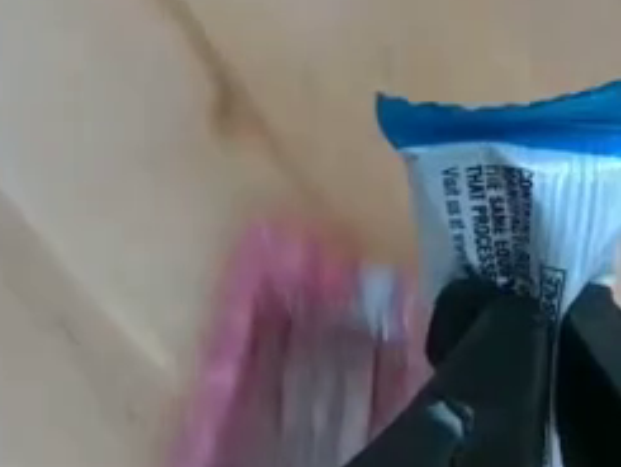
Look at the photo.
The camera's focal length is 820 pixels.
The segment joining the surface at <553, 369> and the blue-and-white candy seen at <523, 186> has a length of 0.022 meters.
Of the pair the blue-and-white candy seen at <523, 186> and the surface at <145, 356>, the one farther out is the surface at <145, 356>.
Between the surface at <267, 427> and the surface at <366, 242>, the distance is 0.040 meters.
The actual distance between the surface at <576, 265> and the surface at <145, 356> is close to 0.092 meters.
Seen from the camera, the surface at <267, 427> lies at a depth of 0.159 meters.
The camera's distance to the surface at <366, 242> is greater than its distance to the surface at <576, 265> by 0.051 meters.
